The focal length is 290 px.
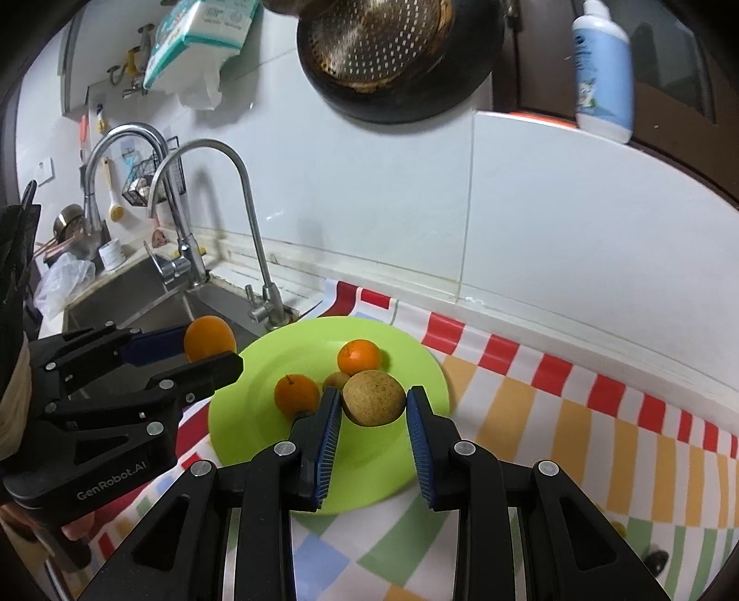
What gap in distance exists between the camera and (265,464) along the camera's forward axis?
6.5cm

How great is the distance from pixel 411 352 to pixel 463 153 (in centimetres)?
20.3

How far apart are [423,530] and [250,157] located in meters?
0.522

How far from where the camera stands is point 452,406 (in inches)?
9.86

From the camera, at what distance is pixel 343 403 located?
0.116 metres

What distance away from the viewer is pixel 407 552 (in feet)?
0.480

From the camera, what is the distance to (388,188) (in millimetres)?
292

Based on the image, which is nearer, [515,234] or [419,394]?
[419,394]

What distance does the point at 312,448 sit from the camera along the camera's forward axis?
75mm

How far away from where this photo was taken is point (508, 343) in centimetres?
28.5

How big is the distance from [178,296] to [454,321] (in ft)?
1.732

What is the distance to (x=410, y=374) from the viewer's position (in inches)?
10.47

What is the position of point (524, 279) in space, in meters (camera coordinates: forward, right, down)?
(0.261, 0.155, -0.040)

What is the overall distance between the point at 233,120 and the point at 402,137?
1.046 ft

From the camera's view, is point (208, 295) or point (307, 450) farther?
point (208, 295)

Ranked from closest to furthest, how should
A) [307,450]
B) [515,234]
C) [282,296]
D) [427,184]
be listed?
[307,450] → [515,234] → [427,184] → [282,296]

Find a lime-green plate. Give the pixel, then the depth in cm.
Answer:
(406, 351), 28.7 cm

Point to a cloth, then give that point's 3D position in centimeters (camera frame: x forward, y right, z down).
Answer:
[578,430], at (20.8, 19.8, 10.9)

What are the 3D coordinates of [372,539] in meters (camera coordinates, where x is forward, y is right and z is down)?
(0.156, -0.001, 0.156)
